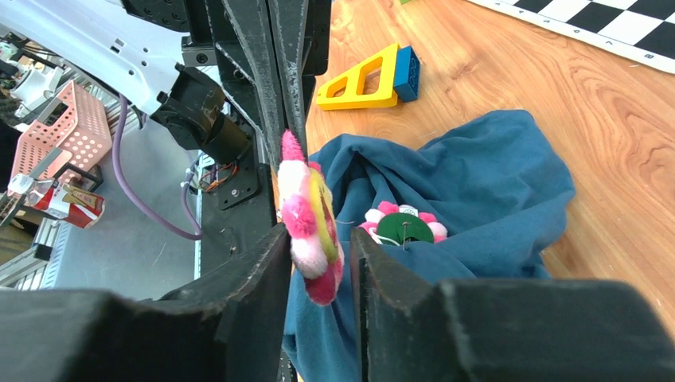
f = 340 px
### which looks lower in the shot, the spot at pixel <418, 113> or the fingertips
The fingertips

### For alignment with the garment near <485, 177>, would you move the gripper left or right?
right

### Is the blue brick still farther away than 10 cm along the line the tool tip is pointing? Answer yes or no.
Yes

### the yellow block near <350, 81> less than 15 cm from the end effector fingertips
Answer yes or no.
No

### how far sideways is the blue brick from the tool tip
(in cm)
9.2 right

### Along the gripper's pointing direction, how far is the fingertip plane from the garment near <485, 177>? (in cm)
11.5

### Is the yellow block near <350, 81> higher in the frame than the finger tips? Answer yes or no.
Yes

